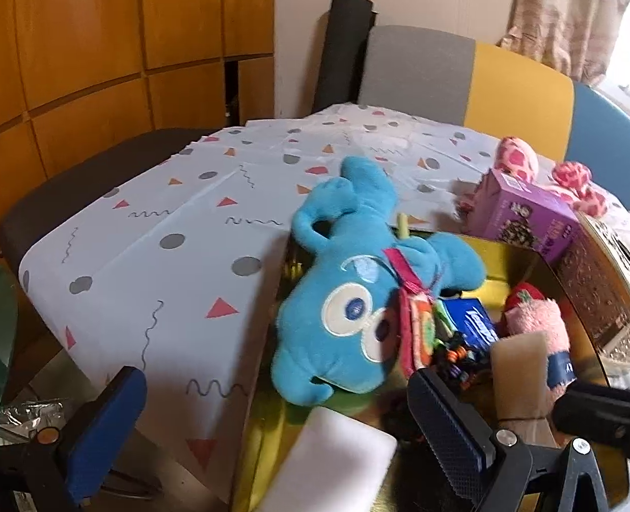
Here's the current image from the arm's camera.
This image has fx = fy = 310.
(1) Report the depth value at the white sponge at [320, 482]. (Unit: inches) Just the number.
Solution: 5.4
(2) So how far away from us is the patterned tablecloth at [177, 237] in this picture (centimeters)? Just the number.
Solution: 34.5
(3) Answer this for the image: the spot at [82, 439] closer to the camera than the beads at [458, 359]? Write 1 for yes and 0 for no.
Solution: 1
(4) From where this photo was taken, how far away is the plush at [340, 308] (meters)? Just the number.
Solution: 0.188
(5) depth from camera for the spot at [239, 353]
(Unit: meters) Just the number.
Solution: 0.230
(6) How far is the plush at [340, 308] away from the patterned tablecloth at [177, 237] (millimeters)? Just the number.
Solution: 243
